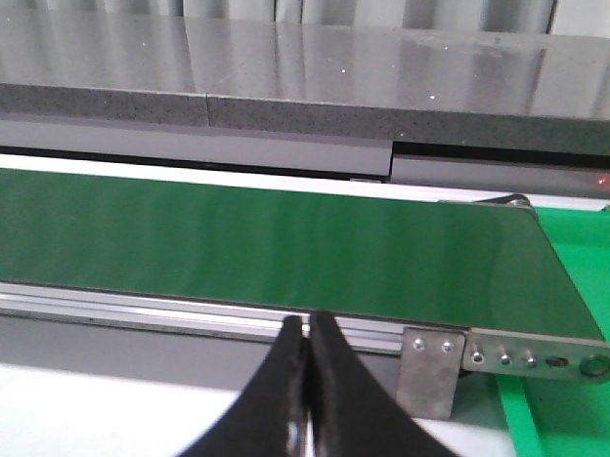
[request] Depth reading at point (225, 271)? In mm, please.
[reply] 310 mm
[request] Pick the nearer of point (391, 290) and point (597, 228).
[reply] Point (391, 290)
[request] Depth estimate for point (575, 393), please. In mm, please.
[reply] 320 mm
